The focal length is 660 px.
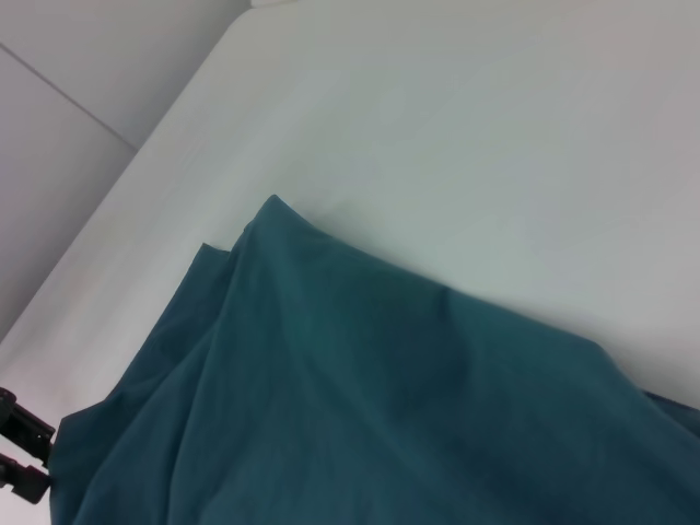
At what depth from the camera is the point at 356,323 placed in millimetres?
357

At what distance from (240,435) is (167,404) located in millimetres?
88

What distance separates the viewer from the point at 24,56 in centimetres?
69.1

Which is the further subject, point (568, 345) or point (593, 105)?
point (593, 105)

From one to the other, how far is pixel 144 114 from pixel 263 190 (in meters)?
0.330

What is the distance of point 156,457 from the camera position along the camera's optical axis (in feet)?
1.350

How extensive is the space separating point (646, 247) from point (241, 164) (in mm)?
375

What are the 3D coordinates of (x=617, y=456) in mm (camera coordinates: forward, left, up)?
(243, -95, -70)

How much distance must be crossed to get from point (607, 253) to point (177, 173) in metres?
0.468

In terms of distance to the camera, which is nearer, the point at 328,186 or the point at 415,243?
the point at 415,243

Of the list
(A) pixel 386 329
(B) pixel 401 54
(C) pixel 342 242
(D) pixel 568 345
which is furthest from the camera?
(B) pixel 401 54

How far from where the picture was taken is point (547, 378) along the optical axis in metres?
0.276

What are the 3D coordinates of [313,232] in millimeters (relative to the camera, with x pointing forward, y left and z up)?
(419, 27, 21)

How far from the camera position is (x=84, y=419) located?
48.8 centimetres

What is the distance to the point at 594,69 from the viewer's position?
14.20 inches

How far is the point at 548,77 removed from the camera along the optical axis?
1.249 ft

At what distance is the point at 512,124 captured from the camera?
0.379 m

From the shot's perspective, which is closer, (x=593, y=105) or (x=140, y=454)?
(x=593, y=105)

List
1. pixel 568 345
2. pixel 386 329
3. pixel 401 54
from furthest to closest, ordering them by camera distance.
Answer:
pixel 401 54, pixel 386 329, pixel 568 345

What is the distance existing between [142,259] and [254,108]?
0.172 metres

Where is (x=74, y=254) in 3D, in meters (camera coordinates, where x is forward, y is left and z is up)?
(0.719, 0.303, 0.011)

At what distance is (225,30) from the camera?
0.802 metres

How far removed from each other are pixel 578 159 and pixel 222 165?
13.89 inches
